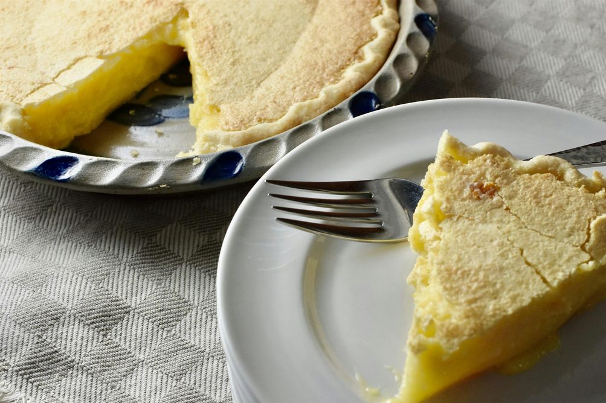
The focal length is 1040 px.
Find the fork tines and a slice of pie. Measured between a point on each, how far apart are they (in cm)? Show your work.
Fork tines: pixel (332, 206), depth ~ 41.7 cm
Slice of pie: pixel (508, 259), depth ~ 38.3 cm
Difference in the image plane ~ 6.9 cm
Depth difference = 41.7 - 38.3 = 3.4 cm
Straight-line distance = sqrt(difference in the image plane**2 + depth difference**2) = sqrt(6.9**2 + 3.4**2) = 7.7 cm
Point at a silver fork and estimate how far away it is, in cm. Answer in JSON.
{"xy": [405, 195], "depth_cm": 43.1}
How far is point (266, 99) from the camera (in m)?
0.529
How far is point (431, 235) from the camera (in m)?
0.400
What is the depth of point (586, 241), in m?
0.391
